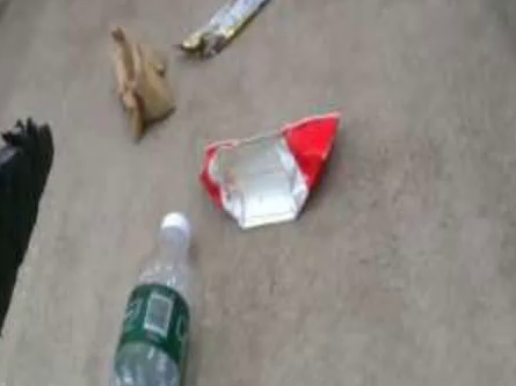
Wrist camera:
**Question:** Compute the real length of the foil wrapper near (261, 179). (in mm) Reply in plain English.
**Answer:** It's about 139mm long.

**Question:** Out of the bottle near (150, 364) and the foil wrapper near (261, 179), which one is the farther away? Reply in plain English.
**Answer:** The foil wrapper, it's more distant.

